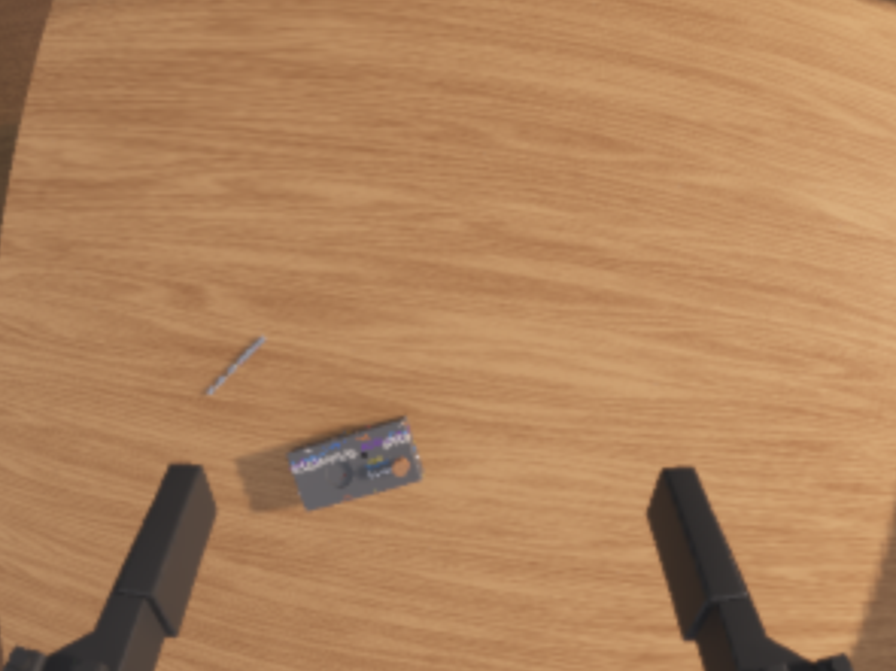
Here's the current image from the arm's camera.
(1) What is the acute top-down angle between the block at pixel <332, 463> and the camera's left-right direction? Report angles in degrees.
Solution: Approximately 17°.
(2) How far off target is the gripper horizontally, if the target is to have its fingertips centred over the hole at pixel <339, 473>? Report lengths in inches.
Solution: Approximately 4.3 in.
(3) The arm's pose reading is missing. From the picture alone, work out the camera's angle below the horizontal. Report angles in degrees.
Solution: Approximately 88°.
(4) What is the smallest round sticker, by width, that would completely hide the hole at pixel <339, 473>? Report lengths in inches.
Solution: Approximately 0.8 in.
